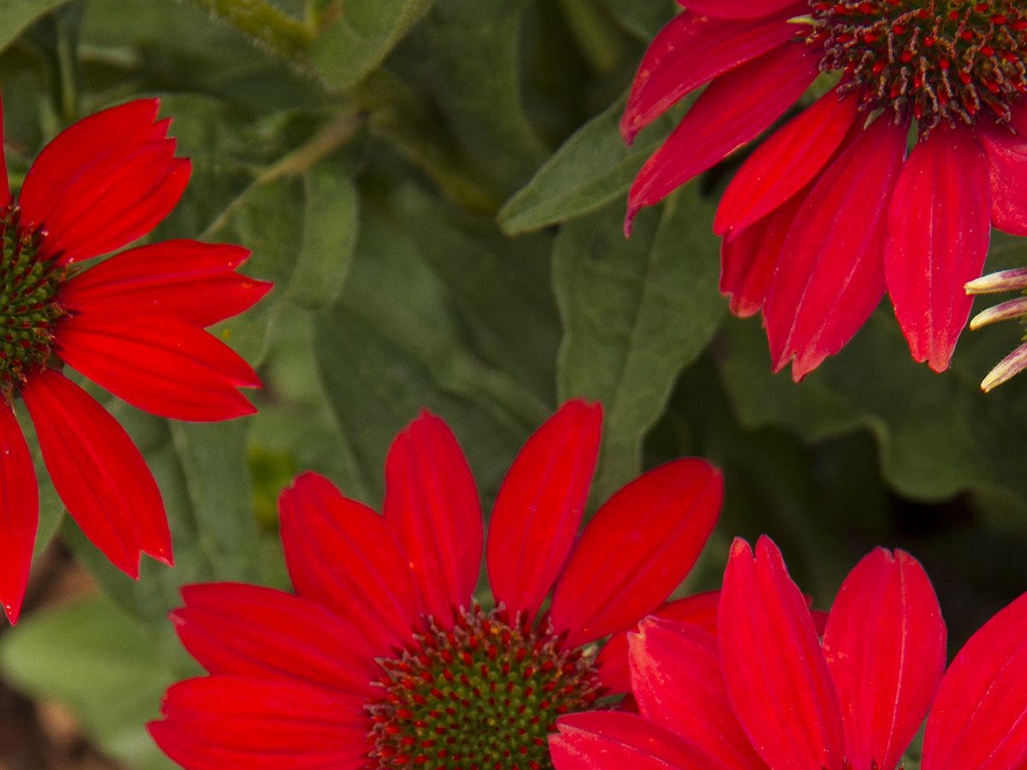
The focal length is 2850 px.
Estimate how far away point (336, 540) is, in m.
0.326
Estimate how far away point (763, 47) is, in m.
0.310
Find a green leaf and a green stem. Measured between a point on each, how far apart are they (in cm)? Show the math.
Green leaf: pixel (633, 313), depth ~ 35.6 cm
Green stem: pixel (231, 3), depth ~ 34.9 cm
Gap across the image ~ 6.1 cm
Depth gap = 35.6 - 34.9 = 0.7 cm
Total distance = sqrt(gap across the image**2 + depth gap**2) = sqrt(6.1**2 + 0.7**2) = 6.1 cm
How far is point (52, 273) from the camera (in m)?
0.319
